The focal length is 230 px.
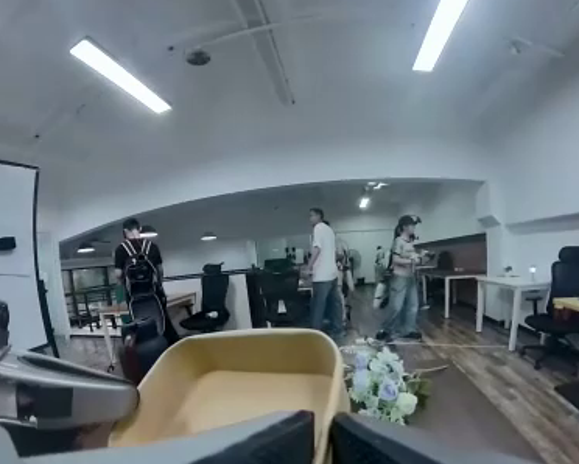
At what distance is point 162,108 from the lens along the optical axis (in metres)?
2.388

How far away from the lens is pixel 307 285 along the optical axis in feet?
10.898

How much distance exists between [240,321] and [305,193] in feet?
10.749

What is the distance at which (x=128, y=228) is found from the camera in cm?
239.3

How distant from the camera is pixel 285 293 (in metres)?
2.802

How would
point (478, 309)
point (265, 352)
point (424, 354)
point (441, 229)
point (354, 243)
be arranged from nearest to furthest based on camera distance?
point (265, 352) → point (424, 354) → point (478, 309) → point (441, 229) → point (354, 243)

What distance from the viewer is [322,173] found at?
3.228 metres

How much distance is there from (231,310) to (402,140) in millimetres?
3389

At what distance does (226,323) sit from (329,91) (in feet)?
11.390

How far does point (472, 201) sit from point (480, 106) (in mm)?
1587

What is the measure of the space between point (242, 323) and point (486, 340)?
3319 mm

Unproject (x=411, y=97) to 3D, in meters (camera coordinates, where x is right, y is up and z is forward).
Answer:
(1.648, 2.037, 3.067)

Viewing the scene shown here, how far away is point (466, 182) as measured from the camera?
9.717 ft

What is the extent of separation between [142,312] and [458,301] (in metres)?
5.288

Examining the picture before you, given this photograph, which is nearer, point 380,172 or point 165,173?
point 380,172

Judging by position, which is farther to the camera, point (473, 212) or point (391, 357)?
point (473, 212)

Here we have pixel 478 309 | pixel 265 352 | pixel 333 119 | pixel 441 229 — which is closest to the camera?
pixel 265 352

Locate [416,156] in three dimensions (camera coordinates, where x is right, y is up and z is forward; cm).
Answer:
(167.1, 111.0, 298.6)

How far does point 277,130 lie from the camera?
3.415 metres

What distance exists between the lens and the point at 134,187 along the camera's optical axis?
384.3cm

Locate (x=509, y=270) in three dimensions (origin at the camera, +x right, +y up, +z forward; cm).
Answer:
(261.9, -28.9, 208.2)

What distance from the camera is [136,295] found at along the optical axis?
2.116 m
